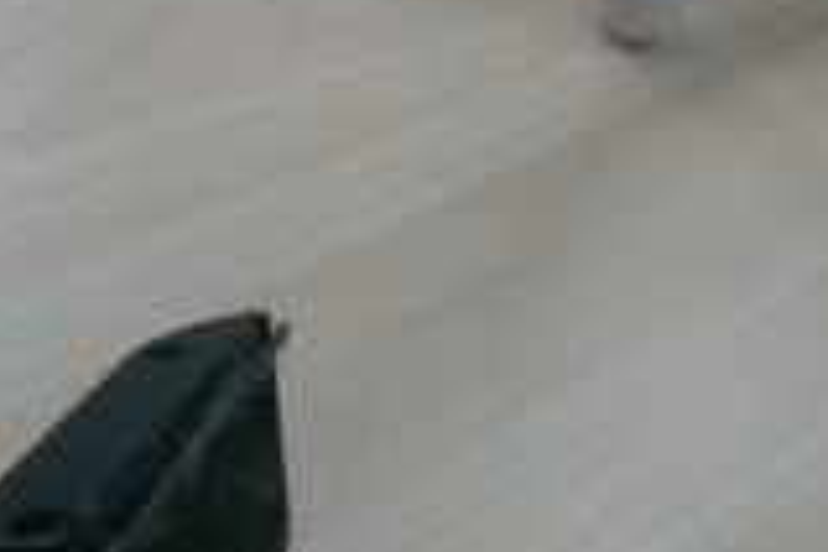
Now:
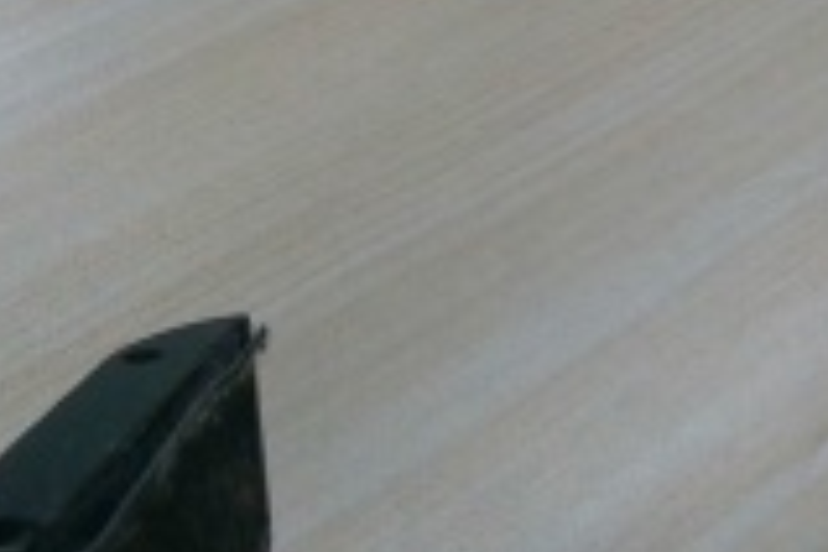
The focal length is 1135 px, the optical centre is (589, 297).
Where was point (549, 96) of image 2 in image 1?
[503, 401]
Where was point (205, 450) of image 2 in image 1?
on the gripper
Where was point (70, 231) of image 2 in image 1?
hidden
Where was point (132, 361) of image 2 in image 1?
on the gripper
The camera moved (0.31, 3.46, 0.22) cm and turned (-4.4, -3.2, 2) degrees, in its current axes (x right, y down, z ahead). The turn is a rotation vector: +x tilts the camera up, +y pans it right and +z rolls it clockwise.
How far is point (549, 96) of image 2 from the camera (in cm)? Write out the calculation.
In image 1: (503, 401)
Lens distortion: small
Without the rotation = (503, 401) rotated by (4.4, 3.2, -2) degrees = (569, 315)
Disparity in y = 315 - 96 = 219 px
Pixels from centre = 315 - 297 = 18 px
Depth = (focal length * move down - pixels from centre * move ahead) / disparity = (1135 * 3.46 - 18 * 0.22) / 219 = (3927.1 - 3.96) / 219 = 3923.14 / 219 = 17.9 cm
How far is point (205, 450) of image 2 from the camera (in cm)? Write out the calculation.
In image 1: it moves with the camera, so can't triangulate
Depth ~ 8.5 cm
